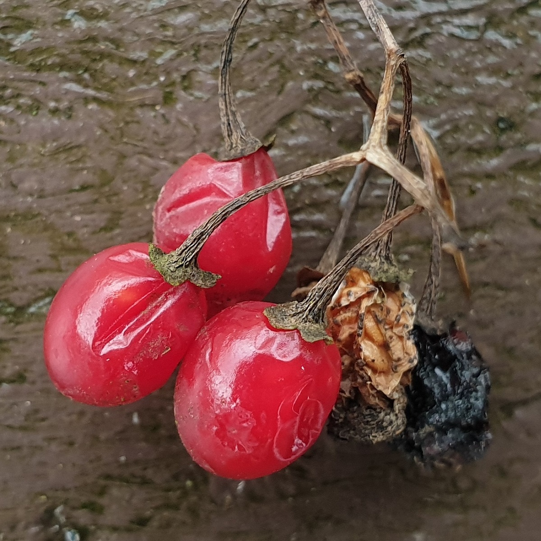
Q: Compute the real length of the brown stem seen at 195,241.
A: About 0.5 inches
